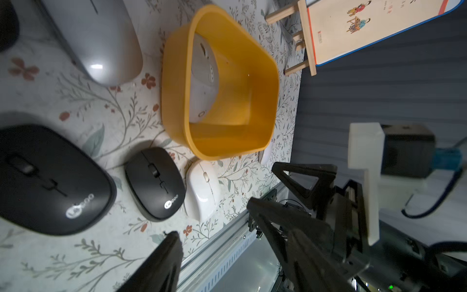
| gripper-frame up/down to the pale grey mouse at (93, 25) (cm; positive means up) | 10.9 |
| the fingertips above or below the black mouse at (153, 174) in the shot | below |
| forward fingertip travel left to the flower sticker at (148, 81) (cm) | 14.0 |
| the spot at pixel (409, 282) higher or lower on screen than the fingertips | lower |
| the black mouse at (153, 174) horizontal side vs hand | left |
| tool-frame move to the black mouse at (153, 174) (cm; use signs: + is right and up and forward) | [-9.2, -2.5, 9.2] |
